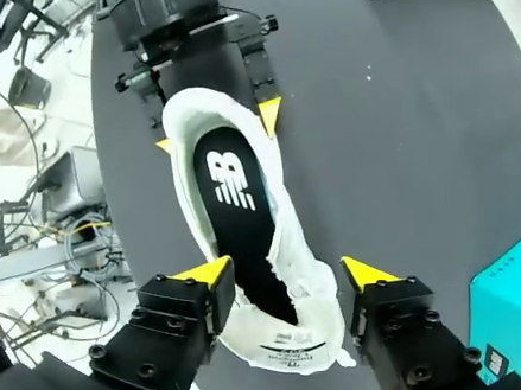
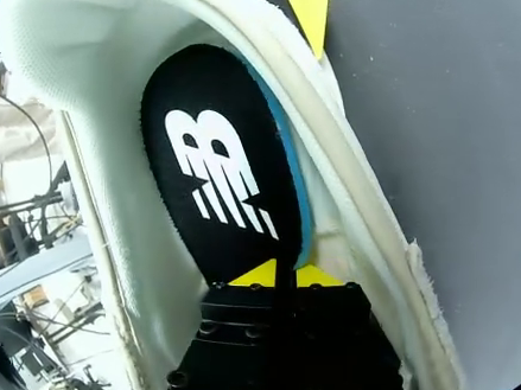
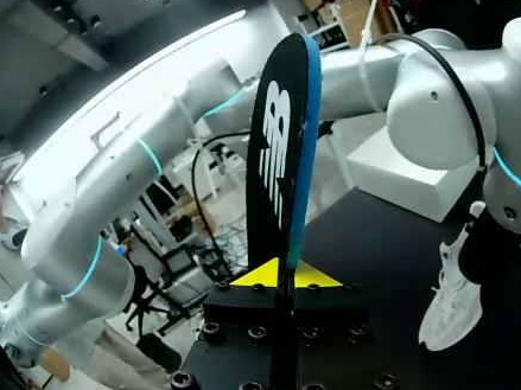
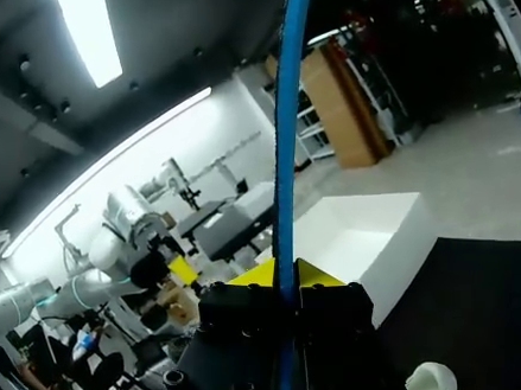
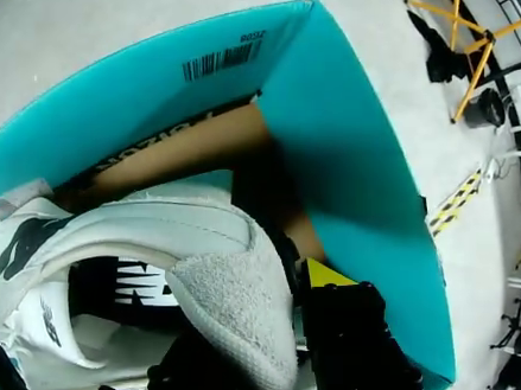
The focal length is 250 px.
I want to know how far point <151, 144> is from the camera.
0.207 metres
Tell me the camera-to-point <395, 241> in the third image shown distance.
0.616 metres
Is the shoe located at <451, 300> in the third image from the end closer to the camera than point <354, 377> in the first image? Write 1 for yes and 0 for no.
0
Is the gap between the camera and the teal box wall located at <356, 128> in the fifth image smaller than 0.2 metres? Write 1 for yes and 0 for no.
1
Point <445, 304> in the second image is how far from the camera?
0.112 metres
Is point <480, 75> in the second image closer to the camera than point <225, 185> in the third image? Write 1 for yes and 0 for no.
1
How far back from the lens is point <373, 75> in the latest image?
1.120 metres
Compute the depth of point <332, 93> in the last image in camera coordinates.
0.116 metres
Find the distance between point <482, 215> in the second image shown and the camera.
0.096 metres
